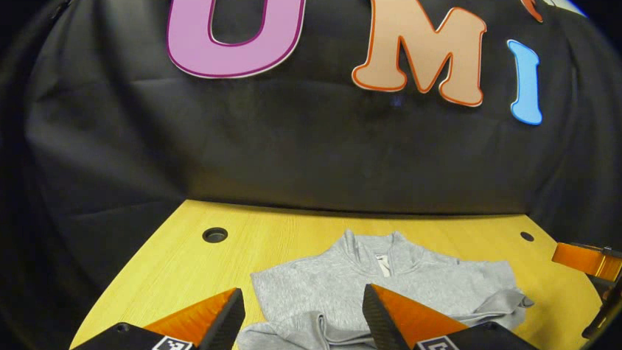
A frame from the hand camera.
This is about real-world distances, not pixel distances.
Q: The spot at pixel (222, 47) and the spot at pixel (380, 59): distance? Tell me briefly.
A: 28.8 cm
Q: Which of the spot at pixel (346, 326) or the grey zip-collar sweatshirt located at (440, 280) is the shorter distance from the camera? Tell me briefly.
A: The spot at pixel (346, 326) sits closer.
Q: Depth reading at the wooden table located at (181, 265)? Tell me briefly.
A: About 32.2 cm from the camera.
Q: How far back from the lens is the spot at pixel (380, 59)? Tell me briefly.
A: I'd say 37.5 cm.
Q: What's the camera's distance to the spot at pixel (340, 170)? Tell me briefly.
A: It's about 46.9 cm away.
Q: Nearer to camera: the spot at pixel (116, 198), or the spot at pixel (217, 255)? Tell me briefly.
A: Going with the spot at pixel (217, 255).
